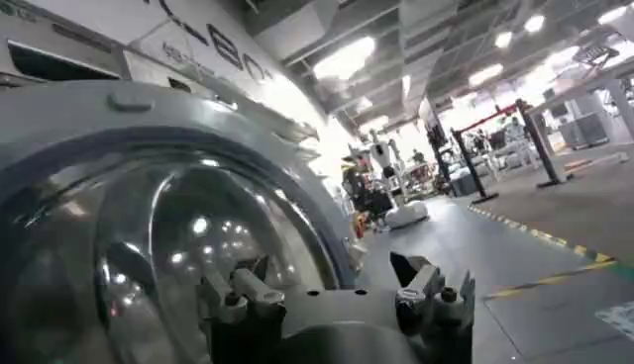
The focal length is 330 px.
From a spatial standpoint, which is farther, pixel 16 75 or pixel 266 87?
pixel 266 87

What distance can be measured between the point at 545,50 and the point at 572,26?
773mm

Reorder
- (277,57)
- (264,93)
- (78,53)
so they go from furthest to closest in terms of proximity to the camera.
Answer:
(277,57) > (264,93) > (78,53)

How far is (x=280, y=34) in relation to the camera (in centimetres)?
515.4

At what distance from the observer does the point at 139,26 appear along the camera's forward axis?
2.23 m

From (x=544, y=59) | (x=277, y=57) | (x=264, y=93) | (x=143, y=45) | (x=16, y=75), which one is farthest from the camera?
(x=544, y=59)

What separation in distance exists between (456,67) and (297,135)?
6886mm

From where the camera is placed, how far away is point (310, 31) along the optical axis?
17.733ft

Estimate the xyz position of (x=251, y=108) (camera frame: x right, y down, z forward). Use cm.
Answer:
(-57.4, -67.1, 281.1)

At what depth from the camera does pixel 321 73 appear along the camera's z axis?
24.185ft

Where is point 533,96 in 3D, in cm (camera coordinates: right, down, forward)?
(579.7, -241.9, 872.4)

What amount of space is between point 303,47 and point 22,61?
249.39 inches

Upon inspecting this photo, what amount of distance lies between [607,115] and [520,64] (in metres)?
5.92

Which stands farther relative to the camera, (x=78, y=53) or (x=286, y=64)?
(x=286, y=64)

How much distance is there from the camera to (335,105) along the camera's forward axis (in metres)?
9.51

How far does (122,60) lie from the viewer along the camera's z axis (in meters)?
0.55

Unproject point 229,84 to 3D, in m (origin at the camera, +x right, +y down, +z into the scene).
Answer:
(-0.640, -0.736, 2.360)

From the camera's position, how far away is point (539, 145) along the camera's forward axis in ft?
12.17

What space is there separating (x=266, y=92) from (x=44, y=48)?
4.36 meters

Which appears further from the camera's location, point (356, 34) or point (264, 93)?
point (356, 34)

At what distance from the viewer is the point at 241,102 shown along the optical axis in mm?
2609

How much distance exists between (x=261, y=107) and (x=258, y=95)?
131.6cm

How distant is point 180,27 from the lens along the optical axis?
2771 mm
